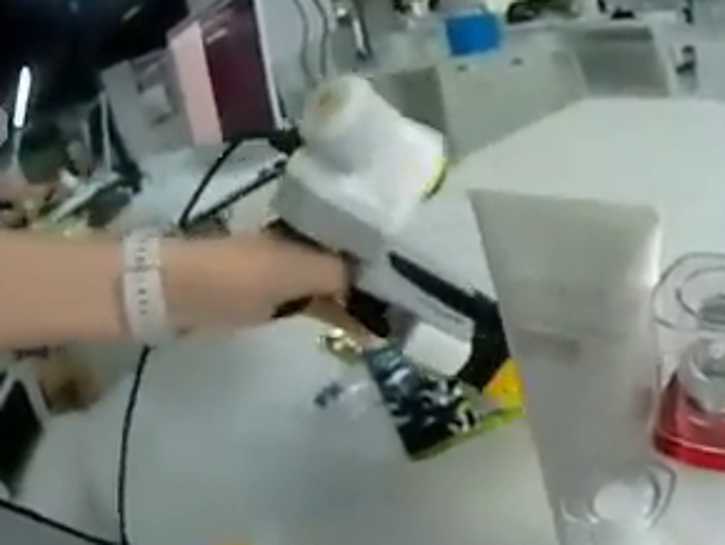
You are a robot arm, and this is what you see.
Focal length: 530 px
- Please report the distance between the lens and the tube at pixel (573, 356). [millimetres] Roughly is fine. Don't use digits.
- one hundred forty-seven millimetres
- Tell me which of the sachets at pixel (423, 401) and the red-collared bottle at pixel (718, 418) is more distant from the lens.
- the sachets
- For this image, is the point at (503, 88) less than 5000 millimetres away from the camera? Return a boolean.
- true
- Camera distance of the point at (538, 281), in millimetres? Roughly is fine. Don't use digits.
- one hundred forty-eight millimetres
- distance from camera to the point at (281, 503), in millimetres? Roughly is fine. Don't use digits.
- three hundred thirty millimetres
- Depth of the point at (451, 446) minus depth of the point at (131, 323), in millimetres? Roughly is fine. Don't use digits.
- sixty-three millimetres
